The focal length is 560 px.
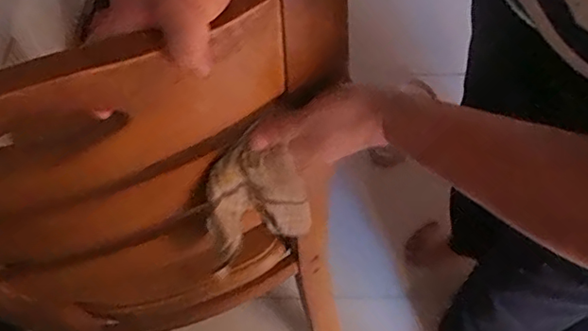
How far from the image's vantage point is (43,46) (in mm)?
1232

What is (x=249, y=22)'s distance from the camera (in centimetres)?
34.1

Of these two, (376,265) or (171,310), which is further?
(376,265)

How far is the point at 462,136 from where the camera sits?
0.410 meters

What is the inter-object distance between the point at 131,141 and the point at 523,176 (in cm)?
26.6

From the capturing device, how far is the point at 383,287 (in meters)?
1.146

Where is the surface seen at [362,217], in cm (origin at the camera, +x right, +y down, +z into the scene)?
(14.6, 11.2, 119.5)

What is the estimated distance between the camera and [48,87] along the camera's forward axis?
0.303 meters

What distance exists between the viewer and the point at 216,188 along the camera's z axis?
46.9 cm

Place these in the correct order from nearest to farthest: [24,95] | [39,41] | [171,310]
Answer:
1. [24,95]
2. [171,310]
3. [39,41]

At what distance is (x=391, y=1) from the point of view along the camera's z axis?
1.379 meters

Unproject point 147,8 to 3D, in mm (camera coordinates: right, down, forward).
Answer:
(-84, -89, 319)

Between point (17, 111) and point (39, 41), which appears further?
point (39, 41)

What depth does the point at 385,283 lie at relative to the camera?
115.0 cm

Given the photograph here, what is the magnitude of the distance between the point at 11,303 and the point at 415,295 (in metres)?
0.772

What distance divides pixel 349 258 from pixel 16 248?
2.573 ft

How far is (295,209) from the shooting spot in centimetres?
48.9

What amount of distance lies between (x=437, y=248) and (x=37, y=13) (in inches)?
38.79

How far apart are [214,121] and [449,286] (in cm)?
85.8

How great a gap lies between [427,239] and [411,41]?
0.515 meters

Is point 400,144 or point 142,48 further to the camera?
point 400,144

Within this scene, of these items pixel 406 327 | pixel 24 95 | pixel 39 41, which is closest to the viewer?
pixel 24 95

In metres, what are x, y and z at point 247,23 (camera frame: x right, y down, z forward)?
(-0.029, -0.087, 0.341)
